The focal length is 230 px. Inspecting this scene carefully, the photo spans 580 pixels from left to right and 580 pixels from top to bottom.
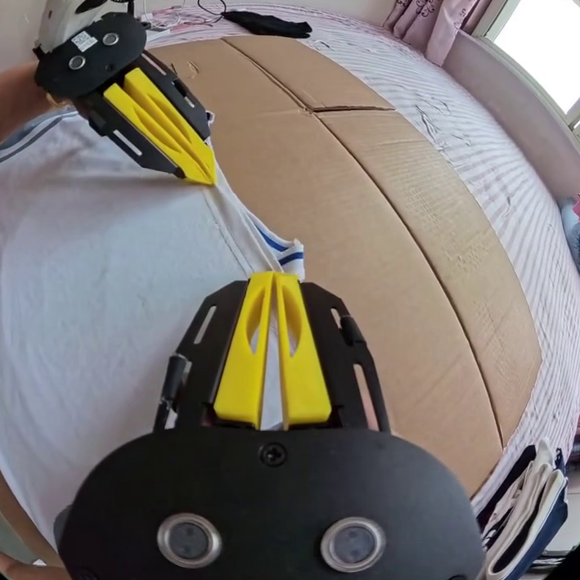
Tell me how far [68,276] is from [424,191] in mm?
617

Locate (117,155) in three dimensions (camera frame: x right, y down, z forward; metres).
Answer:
(-0.264, -0.205, 0.252)

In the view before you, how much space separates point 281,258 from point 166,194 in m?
0.173

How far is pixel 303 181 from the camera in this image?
0.331m

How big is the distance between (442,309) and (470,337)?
8.8 cm

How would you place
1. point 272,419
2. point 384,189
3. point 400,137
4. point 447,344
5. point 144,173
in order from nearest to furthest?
point 272,419
point 144,173
point 447,344
point 384,189
point 400,137

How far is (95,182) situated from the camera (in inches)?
9.17

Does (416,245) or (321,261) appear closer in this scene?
(321,261)

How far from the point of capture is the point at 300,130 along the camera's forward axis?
0.372 m

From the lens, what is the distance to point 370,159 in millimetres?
392

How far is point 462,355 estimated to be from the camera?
315 mm

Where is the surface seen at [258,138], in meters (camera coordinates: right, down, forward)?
(-0.050, -0.260, 0.341)

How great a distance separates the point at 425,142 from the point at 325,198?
432mm

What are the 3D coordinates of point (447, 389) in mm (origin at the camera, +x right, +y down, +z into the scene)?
(242, 154, 290)

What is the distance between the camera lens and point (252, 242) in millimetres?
259

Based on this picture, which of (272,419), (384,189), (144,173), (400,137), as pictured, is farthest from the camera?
(400,137)

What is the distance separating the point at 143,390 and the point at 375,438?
230 millimetres

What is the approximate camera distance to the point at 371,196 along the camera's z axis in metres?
0.357

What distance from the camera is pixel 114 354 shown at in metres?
0.193

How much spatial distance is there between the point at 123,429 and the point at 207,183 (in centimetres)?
30.6

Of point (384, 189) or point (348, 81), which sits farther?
point (348, 81)

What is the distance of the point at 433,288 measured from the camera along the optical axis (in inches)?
13.15

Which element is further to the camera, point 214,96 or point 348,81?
point 348,81
